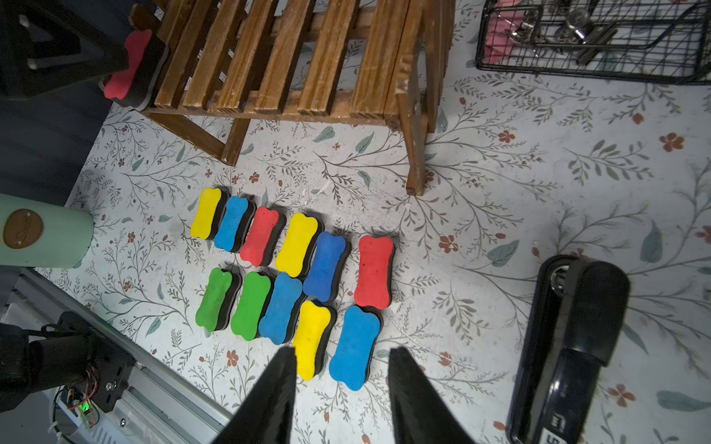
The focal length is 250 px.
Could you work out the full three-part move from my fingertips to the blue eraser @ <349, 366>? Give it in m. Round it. 0.00 right / 0.15 down / 0.10 forward
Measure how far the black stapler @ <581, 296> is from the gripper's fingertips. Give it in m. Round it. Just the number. 0.19
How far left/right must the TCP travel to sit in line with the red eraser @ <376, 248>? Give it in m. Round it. 0.03 right
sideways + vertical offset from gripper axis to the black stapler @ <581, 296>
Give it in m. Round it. 0.17 right / 0.04 down
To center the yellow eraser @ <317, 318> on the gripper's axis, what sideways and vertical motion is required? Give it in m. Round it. 0.03 left / 0.13 down
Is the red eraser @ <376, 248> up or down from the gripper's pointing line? down
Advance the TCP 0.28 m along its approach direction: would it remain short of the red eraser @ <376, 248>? No.
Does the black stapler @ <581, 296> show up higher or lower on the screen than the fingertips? Higher.
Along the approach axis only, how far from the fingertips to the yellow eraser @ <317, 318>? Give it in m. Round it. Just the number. 0.14
